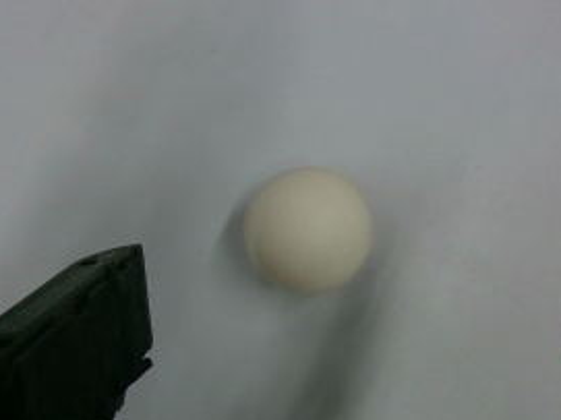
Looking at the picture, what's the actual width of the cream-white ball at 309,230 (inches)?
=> 1.5 in
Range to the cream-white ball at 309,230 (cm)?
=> 12.4 cm
